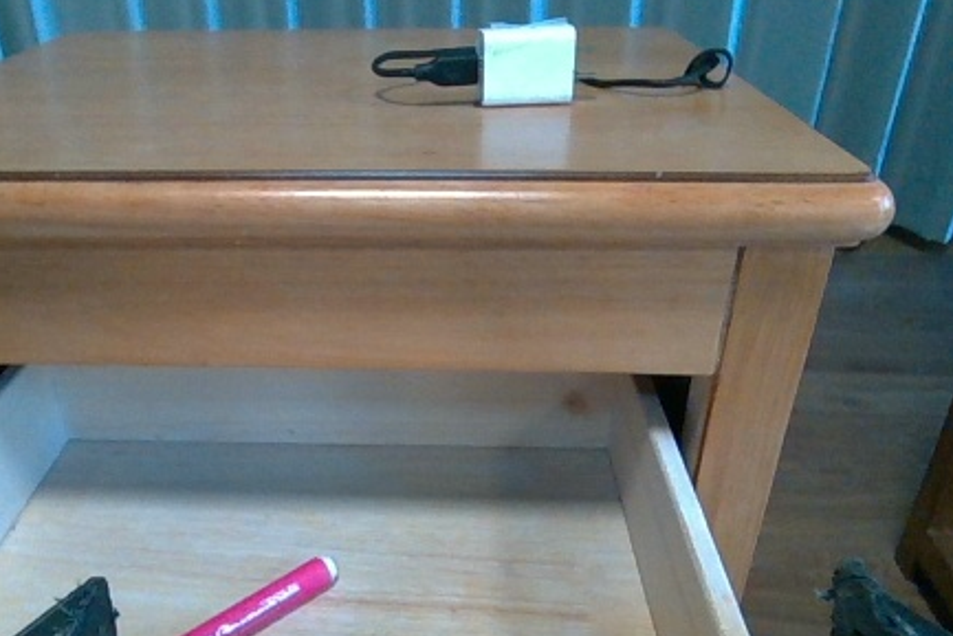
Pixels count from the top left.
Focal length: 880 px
Query: What's the depth of the pink marker at [276, 601] in this frame? Use a full sentence.
Result: From the viewpoint of this photo, the pink marker at [276, 601] is 41.6cm away.
Query: What's the actual width across the white charger block at [529, 58]? Use a full sentence.
Result: The real-world width of the white charger block at [529, 58] is close to 4.8cm.
